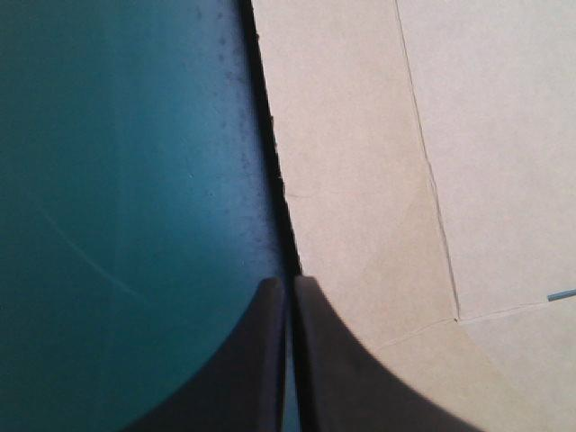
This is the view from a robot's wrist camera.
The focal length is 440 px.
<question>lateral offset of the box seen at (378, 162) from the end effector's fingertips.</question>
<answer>right by 5.5 centimeters</answer>
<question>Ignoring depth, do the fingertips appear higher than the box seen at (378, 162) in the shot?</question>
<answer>no</answer>
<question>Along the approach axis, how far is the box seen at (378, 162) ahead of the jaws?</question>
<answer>about 14.8 centimeters</answer>
